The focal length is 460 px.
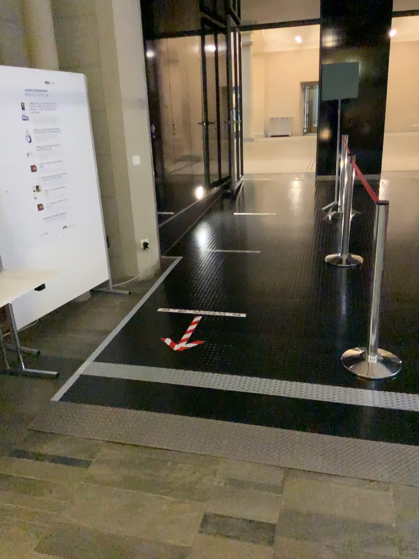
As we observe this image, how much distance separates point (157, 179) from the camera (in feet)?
16.0

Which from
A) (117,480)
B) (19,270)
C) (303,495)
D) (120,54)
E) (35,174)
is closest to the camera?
(303,495)

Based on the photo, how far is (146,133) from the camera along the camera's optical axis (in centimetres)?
455

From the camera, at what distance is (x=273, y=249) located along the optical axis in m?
4.96

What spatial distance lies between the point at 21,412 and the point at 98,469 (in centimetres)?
73

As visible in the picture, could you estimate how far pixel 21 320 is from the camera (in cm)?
335

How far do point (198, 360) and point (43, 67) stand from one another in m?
2.59

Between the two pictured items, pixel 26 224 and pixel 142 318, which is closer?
pixel 26 224

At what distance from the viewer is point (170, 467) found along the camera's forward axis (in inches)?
85.4

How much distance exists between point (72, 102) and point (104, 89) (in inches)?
20.8

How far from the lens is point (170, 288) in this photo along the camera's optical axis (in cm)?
426

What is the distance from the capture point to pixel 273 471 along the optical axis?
6.93 feet

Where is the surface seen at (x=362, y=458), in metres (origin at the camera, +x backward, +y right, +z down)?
(-2.15, 0.71, 0.86)

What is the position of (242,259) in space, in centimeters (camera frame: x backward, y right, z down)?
(-477, 35, -14)

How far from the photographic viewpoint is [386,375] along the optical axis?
2.72 meters

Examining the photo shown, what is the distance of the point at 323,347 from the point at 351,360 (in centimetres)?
23

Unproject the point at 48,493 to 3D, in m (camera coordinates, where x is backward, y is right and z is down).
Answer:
(-2.05, -0.71, 0.97)

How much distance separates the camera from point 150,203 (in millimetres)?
4750

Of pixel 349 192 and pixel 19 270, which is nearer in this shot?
pixel 19 270

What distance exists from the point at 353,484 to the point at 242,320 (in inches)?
62.5

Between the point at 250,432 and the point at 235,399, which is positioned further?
the point at 235,399

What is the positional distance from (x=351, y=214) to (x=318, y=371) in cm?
210

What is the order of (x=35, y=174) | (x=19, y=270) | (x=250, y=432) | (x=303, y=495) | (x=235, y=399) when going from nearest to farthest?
(x=303, y=495) < (x=250, y=432) < (x=235, y=399) < (x=19, y=270) < (x=35, y=174)
